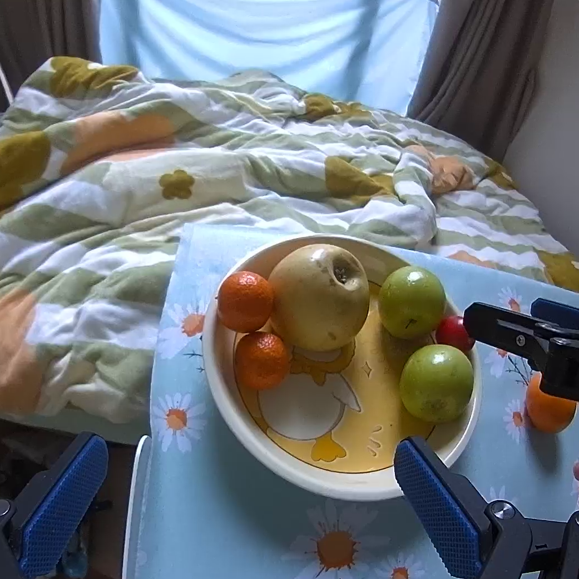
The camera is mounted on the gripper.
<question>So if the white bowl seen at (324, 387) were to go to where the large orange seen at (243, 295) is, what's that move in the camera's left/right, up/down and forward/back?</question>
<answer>left 5.4 centimeters, then up 5.9 centimeters, then back 3.0 centimeters</answer>
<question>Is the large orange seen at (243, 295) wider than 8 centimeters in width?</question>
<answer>no</answer>
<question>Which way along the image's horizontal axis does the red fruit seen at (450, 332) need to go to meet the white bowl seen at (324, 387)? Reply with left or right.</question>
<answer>left</answer>
